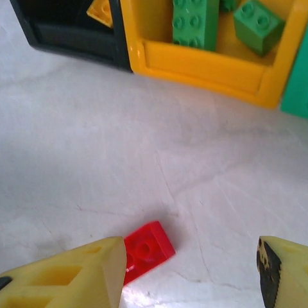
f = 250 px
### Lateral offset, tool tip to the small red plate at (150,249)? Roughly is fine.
left by 3 centimetres

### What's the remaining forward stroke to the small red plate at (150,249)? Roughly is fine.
about 7 centimetres

